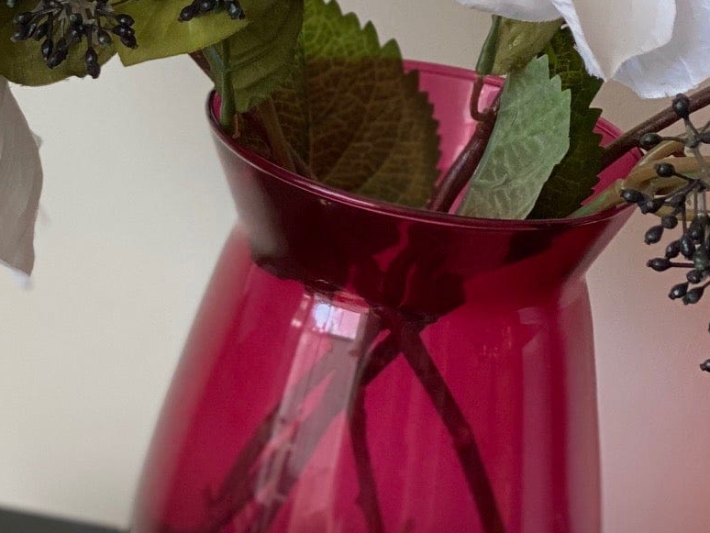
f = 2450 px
Could you estimate how far the vase rim is from the camera? A rough figure will do. 58 cm
Between the spot at pixel (640, 397) and the spot at pixel (482, 526), what's closest to the camera? The spot at pixel (482, 526)
camera to the spot at pixel (166, 233) distance pls
A rough figure will do. 81 cm
Find the distance between the vase rim near (421, 213) and the spot at pixel (640, 397). A rough figure will do. 23 cm
Tell me how far it is between the spot at pixel (482, 526) and the spot at pixel (212, 358). A rough figure will do. 8 cm
